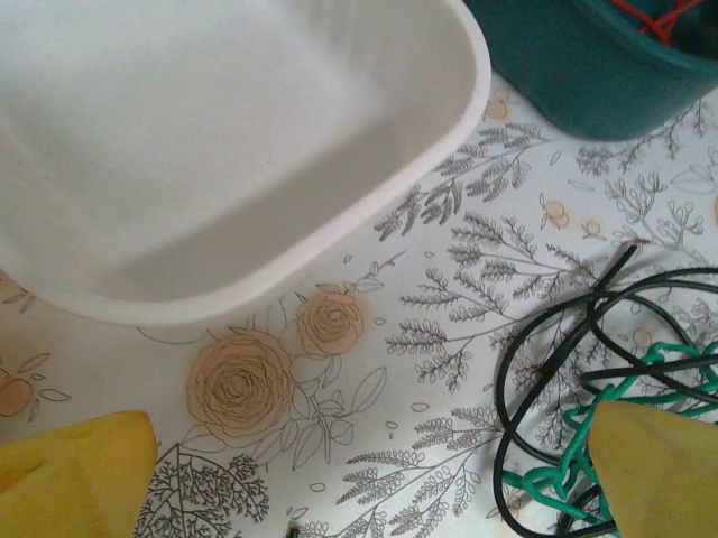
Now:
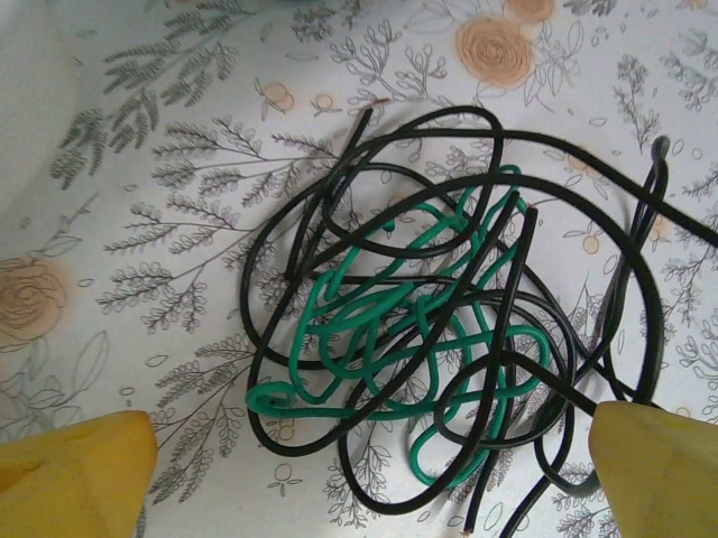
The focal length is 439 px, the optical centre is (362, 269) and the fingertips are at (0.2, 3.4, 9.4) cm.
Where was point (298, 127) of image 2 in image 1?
[569, 243]
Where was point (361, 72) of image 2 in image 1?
[628, 211]
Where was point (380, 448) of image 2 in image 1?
out of view
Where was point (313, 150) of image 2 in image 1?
[577, 267]
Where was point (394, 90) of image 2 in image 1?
[654, 234]
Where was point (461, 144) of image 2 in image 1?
[708, 298]
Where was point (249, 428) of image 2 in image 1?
[485, 498]
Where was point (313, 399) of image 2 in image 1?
[562, 494]
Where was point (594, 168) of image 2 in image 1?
out of view
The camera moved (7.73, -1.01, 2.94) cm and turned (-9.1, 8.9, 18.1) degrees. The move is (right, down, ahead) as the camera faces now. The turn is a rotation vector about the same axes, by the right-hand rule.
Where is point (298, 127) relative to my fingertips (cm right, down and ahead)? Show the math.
Match in image 1: (569, 243)
Lens distortion: small
Without the rotation = (569, 243) rotated by (9.1, -8.9, -18.1) degrees = (469, 125)
Parallax in x = 469 - 298 = 171 px
Pixels from centre = 469 - 362 = 107 px
Depth = (focal length * move right - pixels from centre * move ahead) / parallax = (439 * 7.73 - 107 * 2.94) / 171 = (3393.47 - 314.58) / 171 = 3078.89 / 171 = 18.0 cm
Right of the camera = (x - centre x) * depth / focal length = (298 - 362) * 18.0 / 439 = -2.6 cm
Down from the camera = (y - centre y) * depth / focal length = (127 - 269) * 18.0 / 439 = -5.8 cm
Offset = (right, down, depth) - fingertips = (-2.6, -5.8, 18.0) - (0.2, 3.4, 9.4) = (-2.8, -9.2, 8.6) cm
Is that point where the fingertips would close? no
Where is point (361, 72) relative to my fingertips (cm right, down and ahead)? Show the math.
Match in image 1: (628, 211)
Lens distortion: small
Without the rotation = (628, 211) rotated by (9.1, -8.9, -18.1) degrees = (513, 78)
Parallax in x = 513 - 361 = 152 px
Pixels from centre = 513 - 362 = 151 px
Depth = (focal length * move right - pixels from centre * move ahead) / parallax = (439 * 7.73 - 151 * 2.94) / 152 = (3393.47 - 443.94) / 152 = 2949.53 / 152 = 19.4 cm
Right of the camera = (x - centre x) * depth / focal length = (361 - 362) * 19.4 / 439 = 0.0 cm
Down from the camera = (y - centre y) * depth / focal length = (72 - 269) * 19.4 / 439 = -8.7 cm
Offset = (right, down, depth) - fingertips = (0.0, -8.7, 19.4) - (0.2, 3.4, 9.4) = (-0.2, -12.1, 10.0) cm
Is that point where the fingertips would close? no
